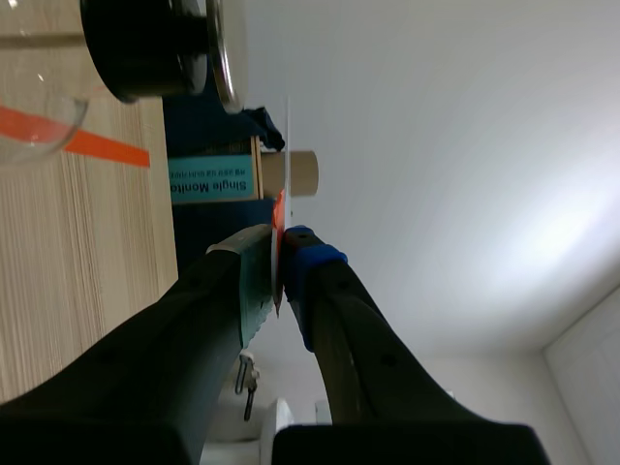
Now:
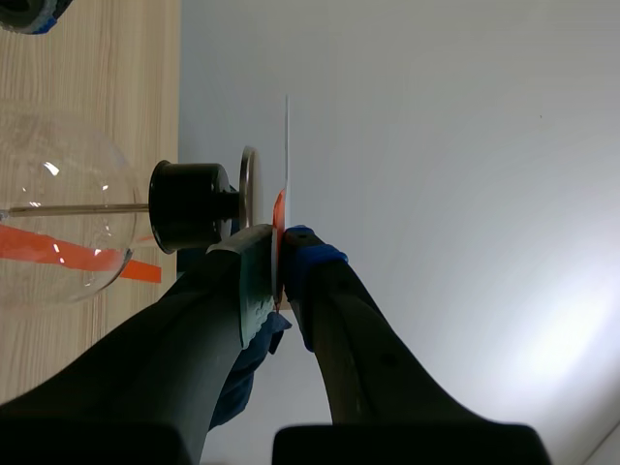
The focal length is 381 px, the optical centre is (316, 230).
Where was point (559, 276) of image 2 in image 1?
[569, 161]
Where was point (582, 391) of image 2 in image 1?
[572, 272]
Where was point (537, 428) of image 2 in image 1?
[524, 304]
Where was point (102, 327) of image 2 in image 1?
[87, 213]
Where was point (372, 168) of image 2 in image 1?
[378, 38]
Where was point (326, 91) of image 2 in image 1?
out of view
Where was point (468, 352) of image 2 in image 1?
[467, 237]
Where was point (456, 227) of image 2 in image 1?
[467, 107]
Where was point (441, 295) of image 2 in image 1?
[445, 182]
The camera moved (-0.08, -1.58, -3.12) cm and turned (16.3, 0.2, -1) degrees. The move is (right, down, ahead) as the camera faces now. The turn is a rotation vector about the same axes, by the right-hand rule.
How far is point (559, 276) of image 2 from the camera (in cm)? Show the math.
Match in image 1: (569, 161)
Lens distortion: small
Without the rotation = (569, 161) rotated by (-16.3, -0.2, 1) degrees = (565, 275)
Shift in x = 565 - 559 = 6 px, too small to triangulate
Depth ≈ 125.0 cm
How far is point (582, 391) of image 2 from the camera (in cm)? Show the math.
Match in image 1: (572, 272)
Lens distortion: small
Without the rotation = (572, 272) rotated by (-16.3, -0.2, 1) degrees = (588, 393)
Shift in x = 588 - 582 = 6 px, too small to triangulate
Depth ≈ 165.2 cm
